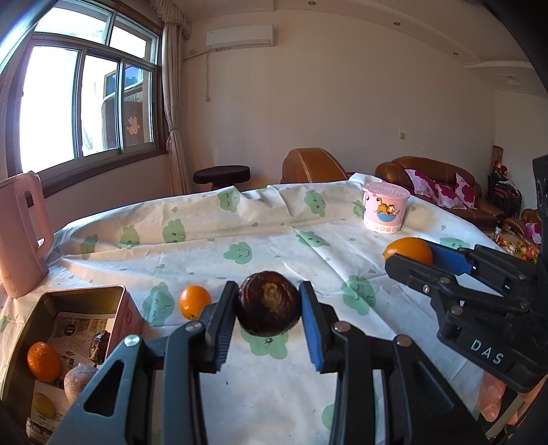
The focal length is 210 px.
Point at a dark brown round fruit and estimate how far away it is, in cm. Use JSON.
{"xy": [269, 306], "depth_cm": 10.2}
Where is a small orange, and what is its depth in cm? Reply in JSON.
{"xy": [194, 301], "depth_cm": 19.3}
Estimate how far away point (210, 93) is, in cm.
200.8
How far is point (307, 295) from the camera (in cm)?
10.2
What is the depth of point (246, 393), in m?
0.130
